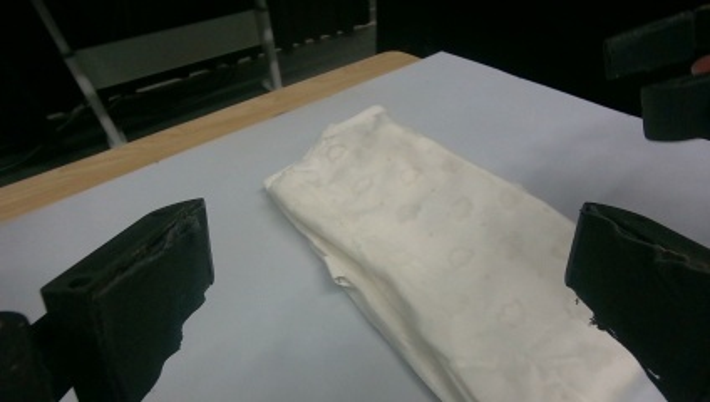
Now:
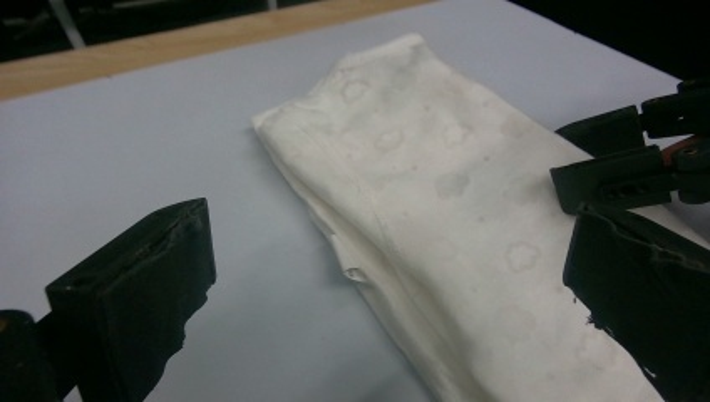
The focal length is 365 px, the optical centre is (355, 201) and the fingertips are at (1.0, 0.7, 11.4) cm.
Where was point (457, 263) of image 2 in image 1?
[412, 266]
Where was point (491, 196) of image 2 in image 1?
[437, 217]
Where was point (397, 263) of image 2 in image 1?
[370, 270]
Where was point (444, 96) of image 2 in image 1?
[400, 149]
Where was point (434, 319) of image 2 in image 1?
[398, 305]
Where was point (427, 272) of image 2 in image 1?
[389, 273]
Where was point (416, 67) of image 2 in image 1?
[378, 131]
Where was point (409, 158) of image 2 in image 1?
[377, 196]
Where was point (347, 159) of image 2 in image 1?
[332, 203]
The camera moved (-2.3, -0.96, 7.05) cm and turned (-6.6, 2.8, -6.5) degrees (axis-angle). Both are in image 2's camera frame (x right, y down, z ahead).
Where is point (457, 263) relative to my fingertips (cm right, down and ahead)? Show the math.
Same point in image 1: (412, 266)
Lens distortion: small
Without the rotation = (412, 266) rotated by (6.6, -2.8, 6.5) degrees = (388, 228)
Parallax in x = 388 - 457 = -69 px
Pixels from centre = 388 - 355 = 33 px
Depth = (focal length * move right - pixels from centre * move ahead) / parallax = (365 * (-2.3) - 33 * 7.05) / (-69) = (-839.5 - 232.65) / (-69) = -1072.15 / (-69) = 15.5 cm
Right of the camera = (x - centre x) * depth / focal length = (457 - 355) * 15.5 / 365 = 4.3 cm
Down from the camera = (y - centre y) * depth / focal length = (263 - 201) * 15.5 / 365 = 2.6 cm
Offset = (right, down, depth) - fingertips = (4.3, 2.6, 15.5) - (1.0, 0.7, 11.4) = (3.3, 1.9, 4.1) cm
If I closed now, would that point be between the fingertips? no
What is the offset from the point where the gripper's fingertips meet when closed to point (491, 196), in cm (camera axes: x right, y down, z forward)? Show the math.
Same point in image 1: (437, 217)
Lens distortion: small
Without the rotation = (437, 217) rotated by (6.6, -2.8, 6.5) degrees = (419, 183)
Parallax in x = 419 - 491 = -72 px
Pixels from centre = 419 - 355 = 64 px
Depth = (focal length * move right - pixels from centre * move ahead) / parallax = (365 * (-2.3) - 64 * 7.05) / (-72) = (-839.5 - 451.2) / (-72) = -1290.7 / (-72) = 17.9 cm
Right of the camera = (x - centre x) * depth / focal length = (491 - 355) * 17.9 / 365 = 6.7 cm
Down from the camera = (y - centre y) * depth / focal length = (196 - 201) * 17.9 / 365 = -0.2 cm
Offset = (right, down, depth) - fingertips = (6.7, -0.2, 17.9) - (1.0, 0.7, 11.4) = (5.7, -0.9, 6.5) cm
If I closed now, would that point be between the fingertips? no
